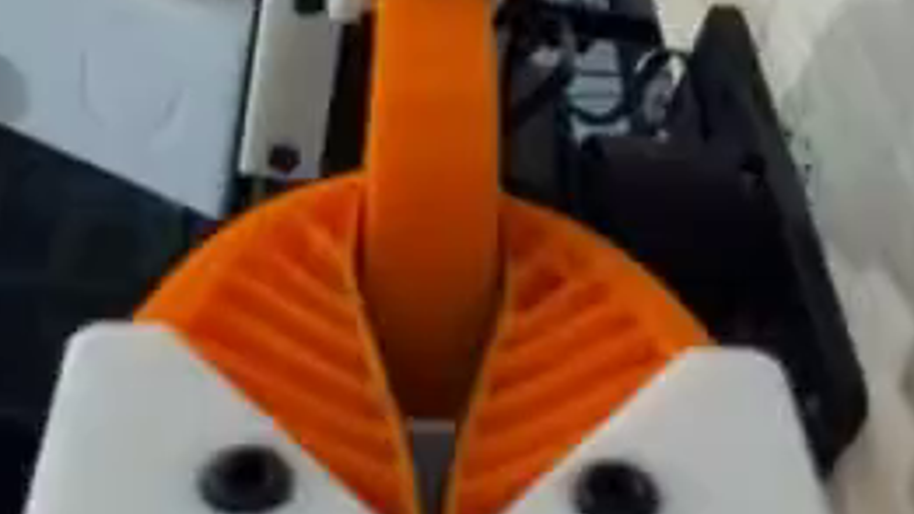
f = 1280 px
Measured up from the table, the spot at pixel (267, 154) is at 18.8 cm.
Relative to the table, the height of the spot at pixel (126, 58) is 22.6 cm.
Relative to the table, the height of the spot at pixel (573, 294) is 16.4 cm.
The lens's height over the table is 19.7 cm.
